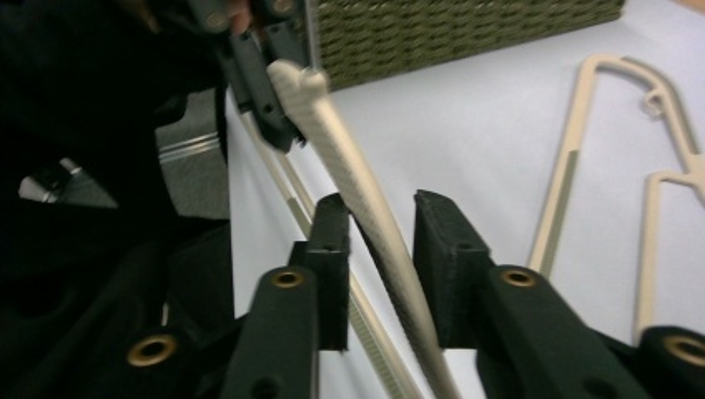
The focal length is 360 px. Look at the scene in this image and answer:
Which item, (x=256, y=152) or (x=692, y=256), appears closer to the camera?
(x=692, y=256)

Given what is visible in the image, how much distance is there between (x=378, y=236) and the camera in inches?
3.56

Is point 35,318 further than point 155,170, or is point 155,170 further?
point 155,170

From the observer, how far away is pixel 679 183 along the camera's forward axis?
243 millimetres

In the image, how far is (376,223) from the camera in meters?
0.089

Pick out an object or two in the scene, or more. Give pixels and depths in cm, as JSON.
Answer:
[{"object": "bar", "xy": [366, 200], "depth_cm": 8.9}]

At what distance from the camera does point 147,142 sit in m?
0.435

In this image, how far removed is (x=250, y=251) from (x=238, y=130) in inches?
5.64

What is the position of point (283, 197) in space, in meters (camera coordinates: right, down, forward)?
(-0.053, -0.002, 0.284)

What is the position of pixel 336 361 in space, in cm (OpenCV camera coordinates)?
(-0.8, 9.0, 19.9)

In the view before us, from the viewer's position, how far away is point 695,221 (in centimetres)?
22.4

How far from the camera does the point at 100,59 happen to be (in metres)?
0.247

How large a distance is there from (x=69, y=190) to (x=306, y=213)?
173.9 cm

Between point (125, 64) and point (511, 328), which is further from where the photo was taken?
point (125, 64)

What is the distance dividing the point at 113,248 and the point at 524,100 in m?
0.422

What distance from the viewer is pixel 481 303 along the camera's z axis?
72 mm

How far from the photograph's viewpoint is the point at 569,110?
0.304 meters

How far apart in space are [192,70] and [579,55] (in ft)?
1.166
